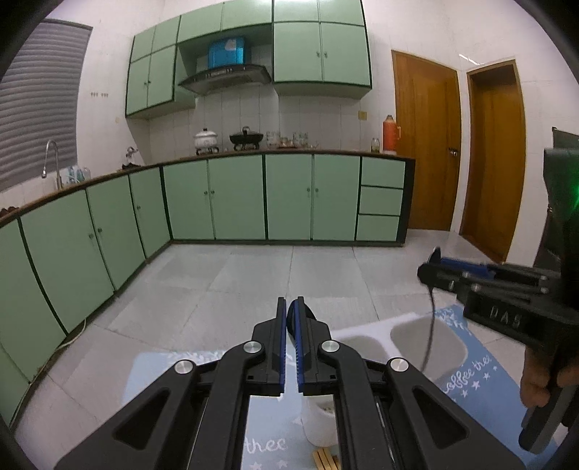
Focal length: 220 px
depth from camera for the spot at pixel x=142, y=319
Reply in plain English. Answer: I'd estimate 0.99 m.
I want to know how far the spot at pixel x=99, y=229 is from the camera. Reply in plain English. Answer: It's roughly 0.97 m from the lens.
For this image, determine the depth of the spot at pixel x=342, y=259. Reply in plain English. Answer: 1.63 m or so.
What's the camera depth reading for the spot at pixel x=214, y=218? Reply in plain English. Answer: It's 1.80 m away.
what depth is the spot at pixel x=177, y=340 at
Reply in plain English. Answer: Its depth is about 0.90 m.
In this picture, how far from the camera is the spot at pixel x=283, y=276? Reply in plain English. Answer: About 1.44 m.
